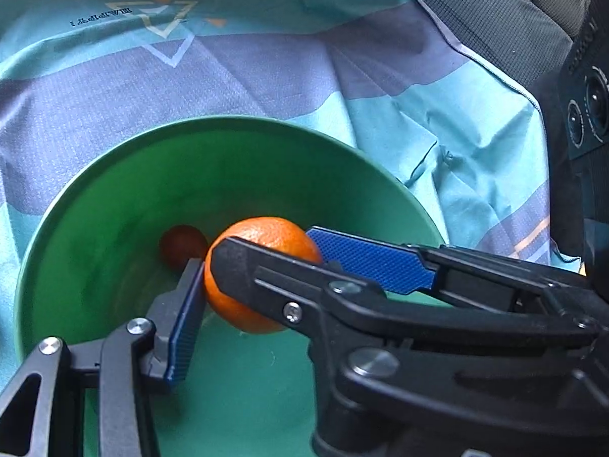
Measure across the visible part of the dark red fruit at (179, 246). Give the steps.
True span ≈ 2.9 cm
Endpoints: (161, 258), (202, 233)
Span in pixels = sqrt((202 - 161)^2 + (258 - 233)^2) = 48 px
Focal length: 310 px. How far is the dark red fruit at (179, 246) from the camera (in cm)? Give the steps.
Distance = focal length * true span / span in pixels = 310 * 2.9 / 48 = 18.7 cm
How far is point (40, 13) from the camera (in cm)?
28.5
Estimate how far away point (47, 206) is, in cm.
17.9
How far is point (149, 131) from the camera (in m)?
0.14
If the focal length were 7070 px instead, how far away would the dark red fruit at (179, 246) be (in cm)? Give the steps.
Distance = focal length * true span / span in pixels = 7070 * 2.9 / 48 = 427.1 cm
